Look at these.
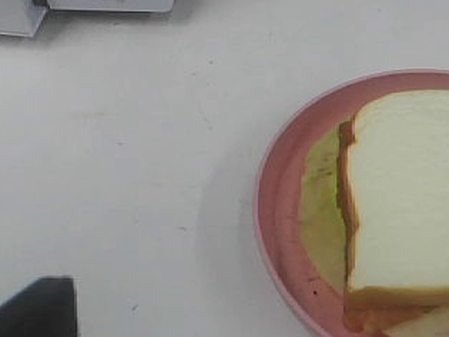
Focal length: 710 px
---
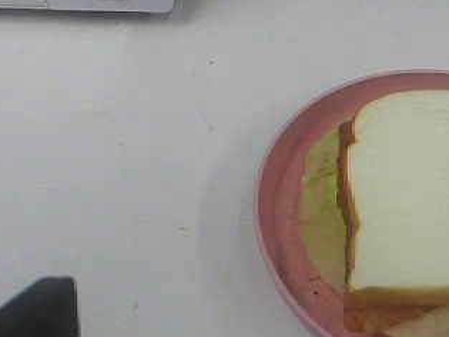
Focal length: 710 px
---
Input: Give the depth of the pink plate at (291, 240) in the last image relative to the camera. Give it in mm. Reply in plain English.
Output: Close to 410 millimeters.
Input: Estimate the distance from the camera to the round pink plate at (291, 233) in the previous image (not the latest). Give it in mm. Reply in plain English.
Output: Roughly 412 millimeters.
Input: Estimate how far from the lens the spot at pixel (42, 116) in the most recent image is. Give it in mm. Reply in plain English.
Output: The depth is 499 millimeters.
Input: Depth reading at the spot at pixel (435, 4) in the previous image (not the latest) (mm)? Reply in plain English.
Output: It's roughly 539 millimeters from the lens.
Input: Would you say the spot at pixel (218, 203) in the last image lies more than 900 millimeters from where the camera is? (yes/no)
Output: No.
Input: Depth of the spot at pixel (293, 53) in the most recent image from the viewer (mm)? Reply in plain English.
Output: Somewhere near 517 millimeters.
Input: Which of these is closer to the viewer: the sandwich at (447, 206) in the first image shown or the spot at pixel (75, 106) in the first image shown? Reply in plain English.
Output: Should be the sandwich at (447, 206) in the first image shown.
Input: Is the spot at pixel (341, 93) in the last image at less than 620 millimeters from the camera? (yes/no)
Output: Yes.
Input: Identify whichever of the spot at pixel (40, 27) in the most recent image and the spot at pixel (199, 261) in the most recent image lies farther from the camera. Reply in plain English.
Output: The spot at pixel (40, 27) in the most recent image is more distant.
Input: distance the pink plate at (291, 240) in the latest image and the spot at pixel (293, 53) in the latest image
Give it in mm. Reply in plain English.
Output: About 165 millimeters, straight-line.
